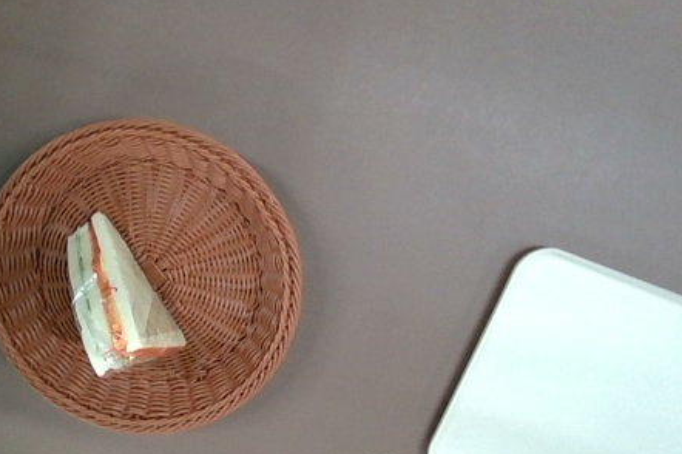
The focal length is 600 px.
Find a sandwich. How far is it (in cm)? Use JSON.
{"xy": [116, 297], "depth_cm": 50.3}
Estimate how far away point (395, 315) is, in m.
0.60
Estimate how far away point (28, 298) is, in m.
0.58
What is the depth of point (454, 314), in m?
0.60
